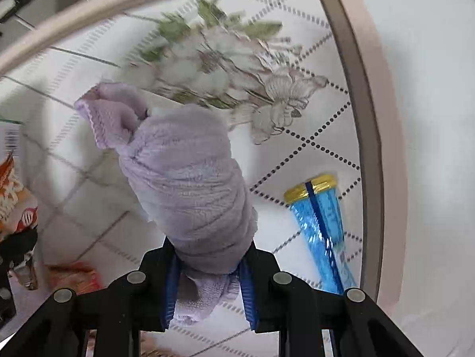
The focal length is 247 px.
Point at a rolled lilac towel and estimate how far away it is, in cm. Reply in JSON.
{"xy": [186, 176], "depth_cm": 8.1}
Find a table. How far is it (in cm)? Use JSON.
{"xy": [330, 144], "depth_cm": 18.5}
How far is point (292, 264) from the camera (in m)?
0.197
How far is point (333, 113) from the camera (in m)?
0.183
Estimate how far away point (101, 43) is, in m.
0.215
